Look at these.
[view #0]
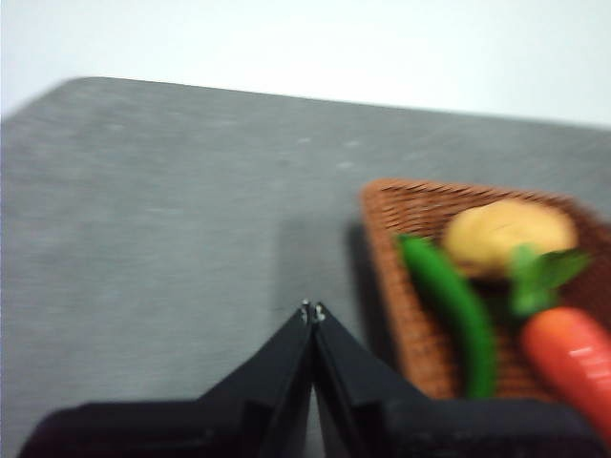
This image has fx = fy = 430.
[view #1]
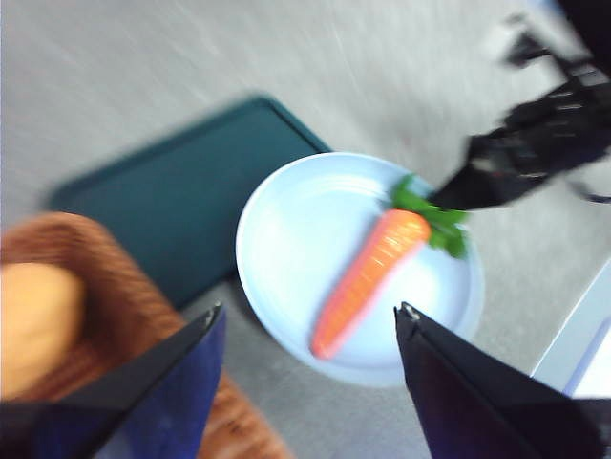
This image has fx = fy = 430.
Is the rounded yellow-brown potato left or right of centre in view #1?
Left
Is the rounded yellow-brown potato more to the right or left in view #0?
Right
